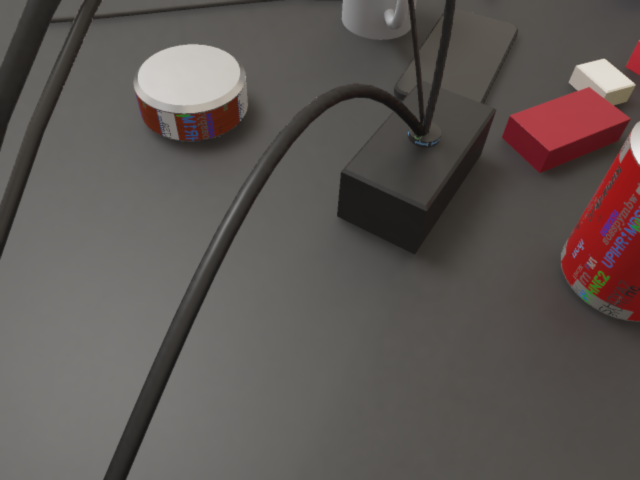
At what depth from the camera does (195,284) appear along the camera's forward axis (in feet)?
0.659

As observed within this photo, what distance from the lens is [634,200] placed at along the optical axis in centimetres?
30.2

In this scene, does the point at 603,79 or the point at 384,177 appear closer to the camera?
the point at 384,177

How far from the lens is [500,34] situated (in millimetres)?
542

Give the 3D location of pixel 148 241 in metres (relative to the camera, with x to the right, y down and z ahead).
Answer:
(-0.114, 0.001, 0.386)

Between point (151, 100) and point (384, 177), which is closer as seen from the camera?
point (384, 177)

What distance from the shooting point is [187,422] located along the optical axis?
12.22 inches

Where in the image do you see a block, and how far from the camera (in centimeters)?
[564, 129], 43.7 centimeters

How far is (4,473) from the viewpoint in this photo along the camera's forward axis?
29.1 cm

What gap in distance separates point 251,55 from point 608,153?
1.020ft

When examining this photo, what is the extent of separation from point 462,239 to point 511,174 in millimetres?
80

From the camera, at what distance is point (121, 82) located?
1.609ft

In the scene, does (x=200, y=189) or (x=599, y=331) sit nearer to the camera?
(x=599, y=331)

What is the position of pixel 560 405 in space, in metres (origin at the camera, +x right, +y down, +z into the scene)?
(0.134, 0.092, 0.324)

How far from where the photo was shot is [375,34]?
540mm

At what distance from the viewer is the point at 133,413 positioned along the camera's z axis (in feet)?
0.632

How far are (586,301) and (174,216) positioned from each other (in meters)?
0.274

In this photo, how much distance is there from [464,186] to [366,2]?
206mm
